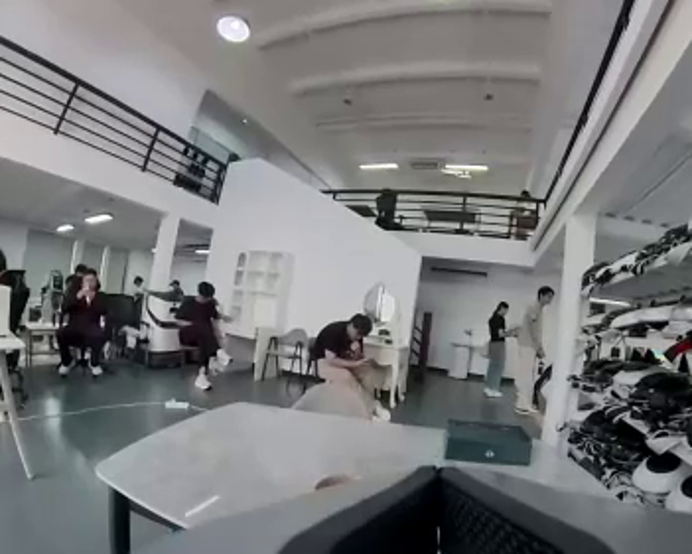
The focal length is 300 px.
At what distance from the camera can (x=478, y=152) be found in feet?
23.751

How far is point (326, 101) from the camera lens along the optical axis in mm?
7473

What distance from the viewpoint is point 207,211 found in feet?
19.155

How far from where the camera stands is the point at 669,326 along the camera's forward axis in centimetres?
89.1

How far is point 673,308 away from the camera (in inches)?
36.43

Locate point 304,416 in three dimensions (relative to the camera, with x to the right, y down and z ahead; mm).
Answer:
(-164, 486, 1006)

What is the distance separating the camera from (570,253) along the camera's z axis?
8.237ft

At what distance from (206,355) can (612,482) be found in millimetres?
4520

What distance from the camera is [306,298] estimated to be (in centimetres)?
481.0

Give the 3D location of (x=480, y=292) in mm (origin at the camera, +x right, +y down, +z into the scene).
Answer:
(2684, 276, 5604)

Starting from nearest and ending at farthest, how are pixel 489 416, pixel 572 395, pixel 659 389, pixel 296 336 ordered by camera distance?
pixel 659 389 < pixel 572 395 < pixel 489 416 < pixel 296 336

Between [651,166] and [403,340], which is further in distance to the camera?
[403,340]

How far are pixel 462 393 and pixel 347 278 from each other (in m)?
2.721

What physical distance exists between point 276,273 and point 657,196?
5203 mm

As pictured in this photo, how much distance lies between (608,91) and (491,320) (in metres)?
3.998

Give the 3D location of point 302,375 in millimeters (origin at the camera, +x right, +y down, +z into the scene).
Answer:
(-714, 1502, 4573)

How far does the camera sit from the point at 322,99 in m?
7.429

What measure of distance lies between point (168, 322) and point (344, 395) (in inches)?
157.06

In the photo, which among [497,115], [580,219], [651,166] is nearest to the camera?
[651,166]

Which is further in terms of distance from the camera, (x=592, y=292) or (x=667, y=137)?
(x=592, y=292)

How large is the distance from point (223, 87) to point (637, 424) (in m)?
7.746

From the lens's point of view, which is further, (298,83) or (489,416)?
(298,83)

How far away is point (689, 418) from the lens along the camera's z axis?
0.653m
